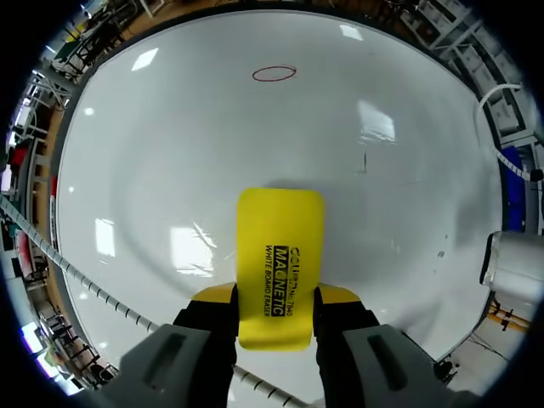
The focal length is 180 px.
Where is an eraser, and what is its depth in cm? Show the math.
Pixel: (280, 268)
Edges: (236, 268), (319, 271)
Size in pixels = sqrt((319 - 236)**2 + (271 - 268)**2) = 83 px
True size ~ 4.4 cm
Depth = focal length * true size / size in pixels = 180 * 4.4 / 83 = 9.5 cm
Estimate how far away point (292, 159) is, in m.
0.129
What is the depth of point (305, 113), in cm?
13.0
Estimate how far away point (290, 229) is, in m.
0.092
